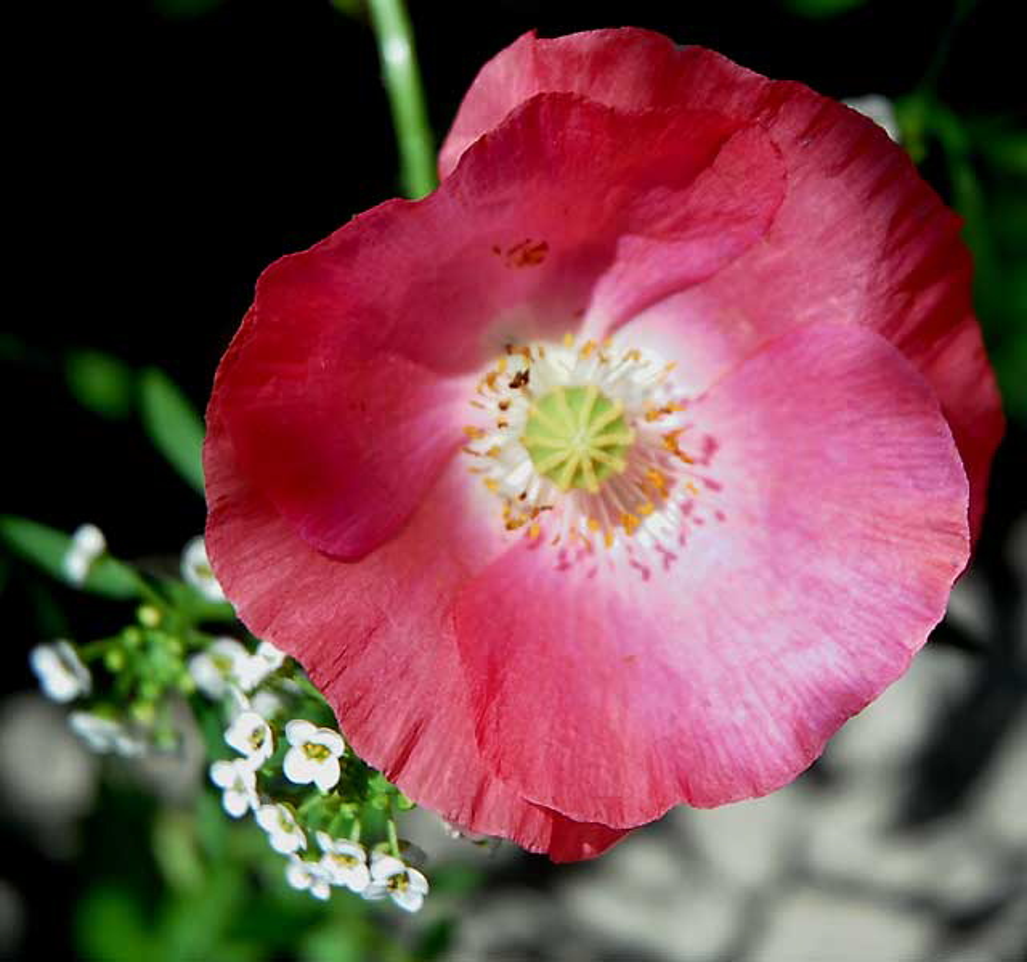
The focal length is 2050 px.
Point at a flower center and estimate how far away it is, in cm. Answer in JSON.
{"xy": [583, 444], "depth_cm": 21.0}
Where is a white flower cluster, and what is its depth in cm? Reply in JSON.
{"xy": [288, 823], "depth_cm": 18.5}
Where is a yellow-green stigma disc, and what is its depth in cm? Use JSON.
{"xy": [576, 437], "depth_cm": 21.0}
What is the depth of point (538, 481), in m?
0.21
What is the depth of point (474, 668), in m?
0.19
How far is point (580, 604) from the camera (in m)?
0.20
